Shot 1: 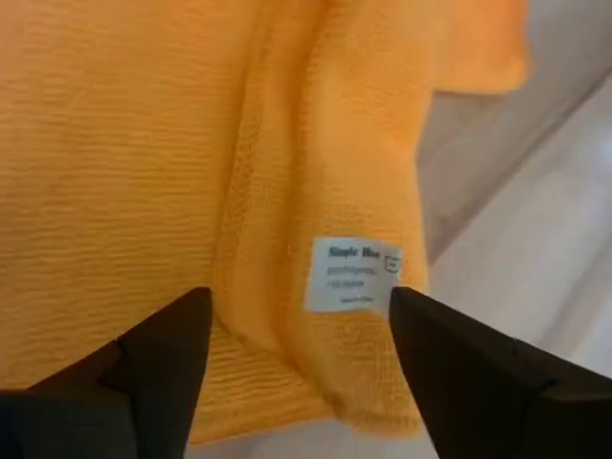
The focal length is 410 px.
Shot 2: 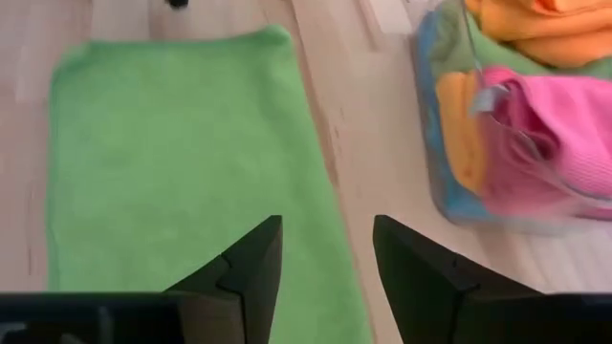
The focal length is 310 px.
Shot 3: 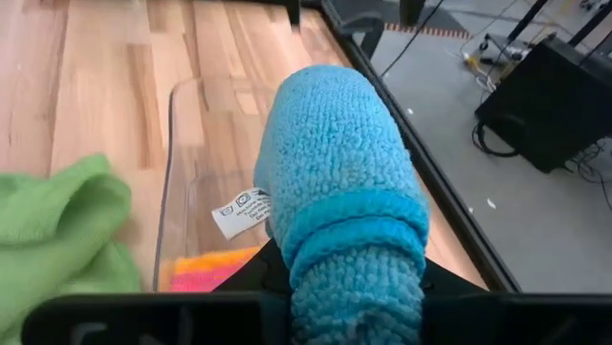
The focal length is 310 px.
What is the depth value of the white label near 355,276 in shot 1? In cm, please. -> 11.9 centimeters.
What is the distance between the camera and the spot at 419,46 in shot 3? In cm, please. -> 259.1 centimeters.
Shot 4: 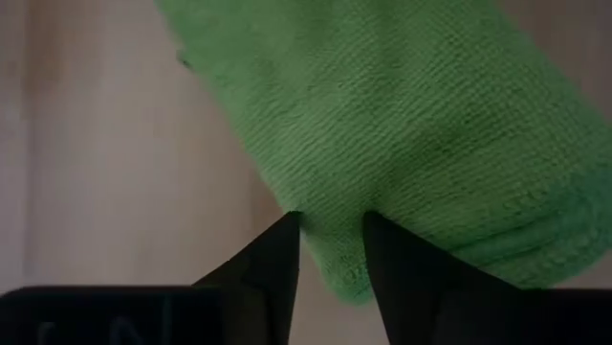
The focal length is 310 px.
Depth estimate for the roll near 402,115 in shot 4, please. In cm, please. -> 9.9 centimeters.
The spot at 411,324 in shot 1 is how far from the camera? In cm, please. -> 9.7 centimeters.
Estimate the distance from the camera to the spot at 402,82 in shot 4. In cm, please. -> 10.0 centimeters.
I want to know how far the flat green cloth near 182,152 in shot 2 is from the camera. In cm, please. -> 23.5 centimeters.
